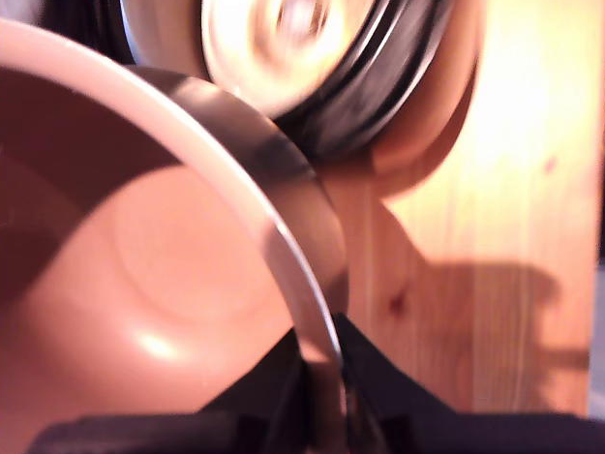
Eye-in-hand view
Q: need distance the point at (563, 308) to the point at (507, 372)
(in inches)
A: 2.7
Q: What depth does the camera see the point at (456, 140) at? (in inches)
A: 14.5
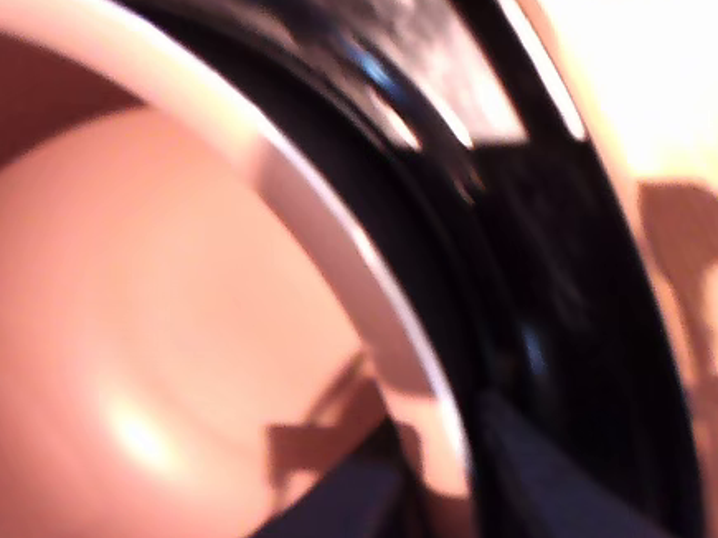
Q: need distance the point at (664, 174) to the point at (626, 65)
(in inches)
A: 1.7
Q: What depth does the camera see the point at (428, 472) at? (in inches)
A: 4.3
